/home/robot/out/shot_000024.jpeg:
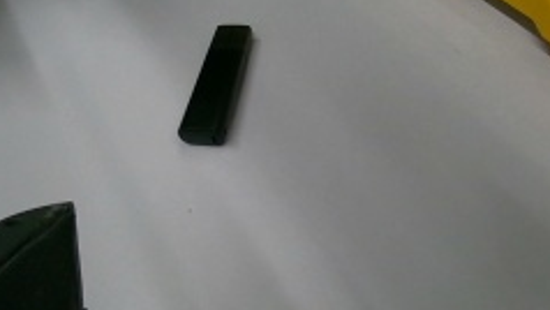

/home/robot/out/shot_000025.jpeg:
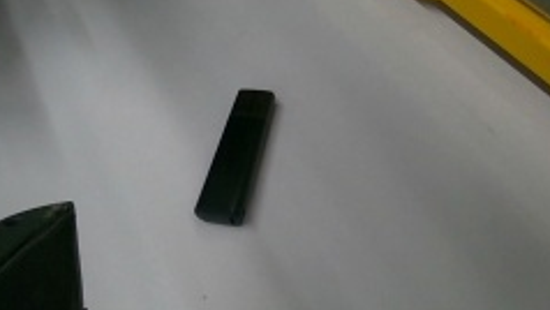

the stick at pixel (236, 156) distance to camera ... 8 inches
